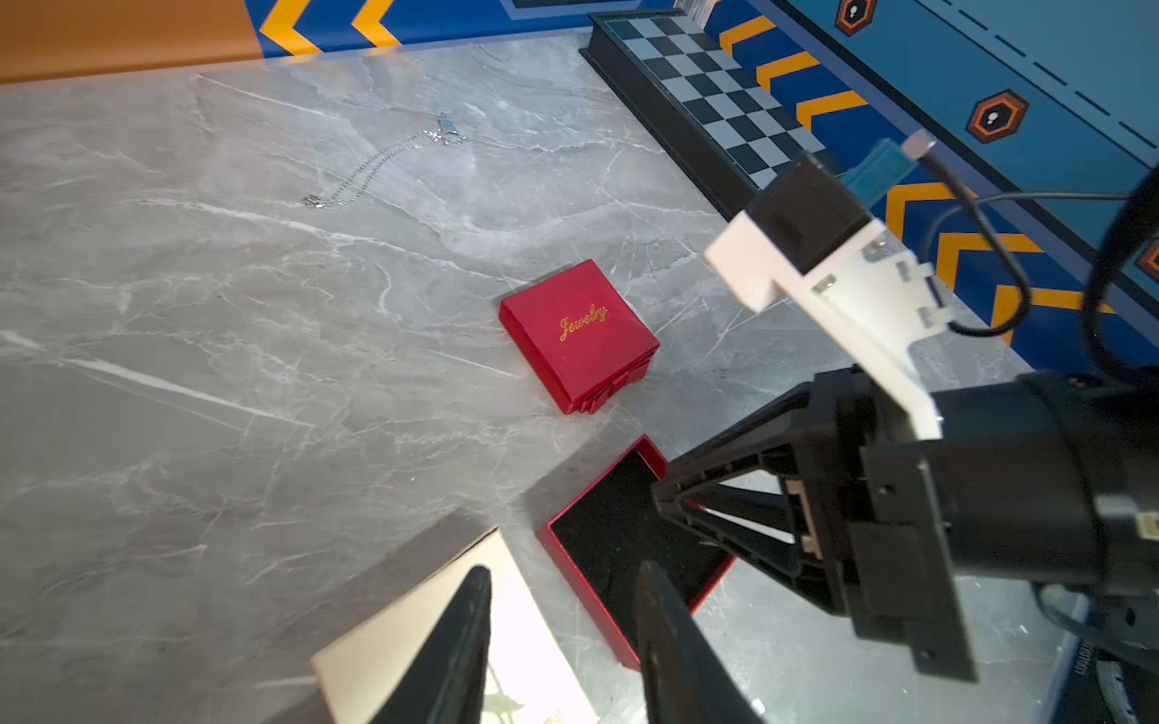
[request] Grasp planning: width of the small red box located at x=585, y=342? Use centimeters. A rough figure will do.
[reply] 9
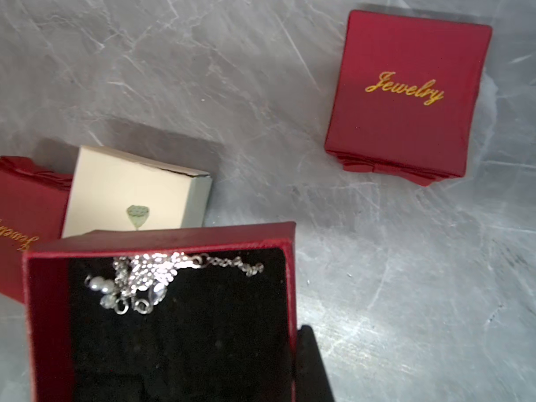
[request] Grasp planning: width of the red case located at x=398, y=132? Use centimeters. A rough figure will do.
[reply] 8
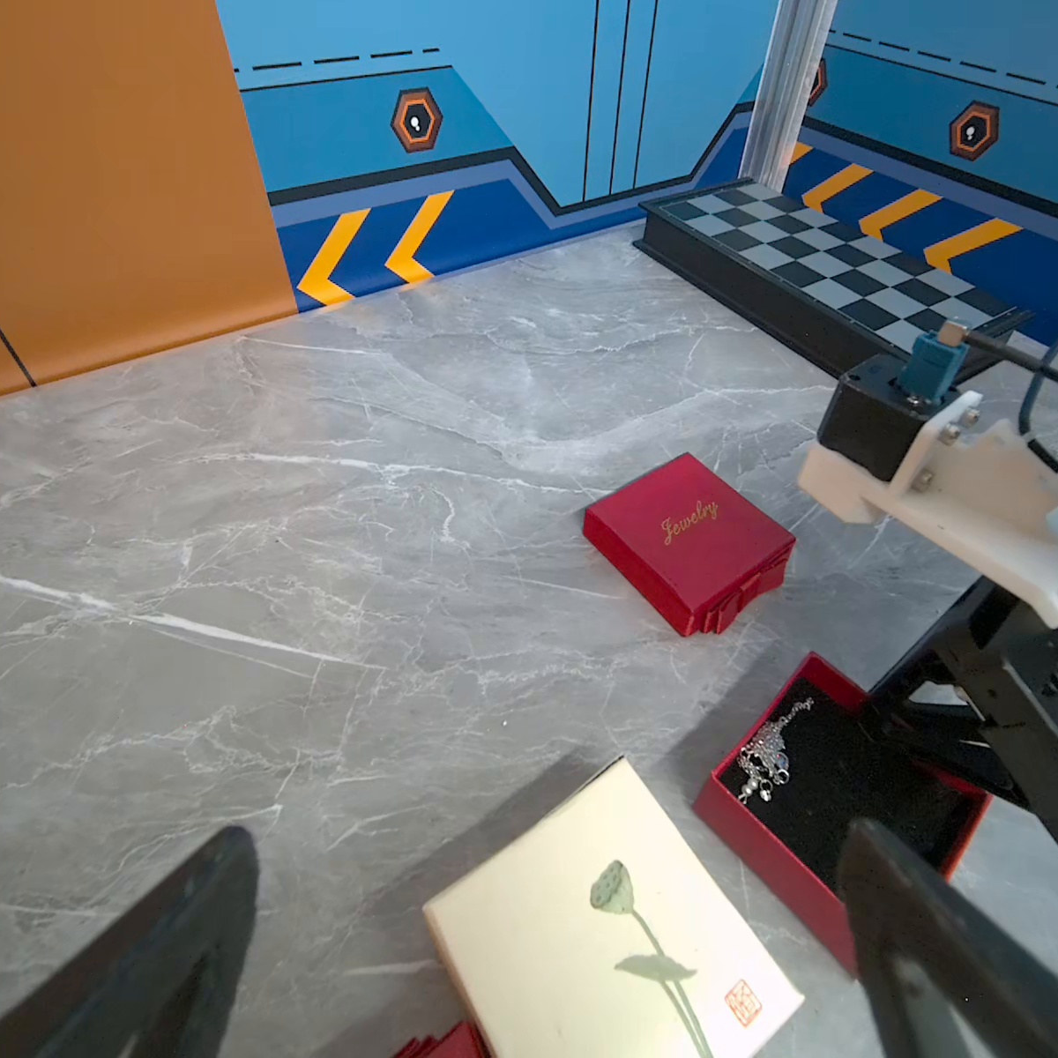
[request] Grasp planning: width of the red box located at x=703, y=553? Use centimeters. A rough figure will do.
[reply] 9
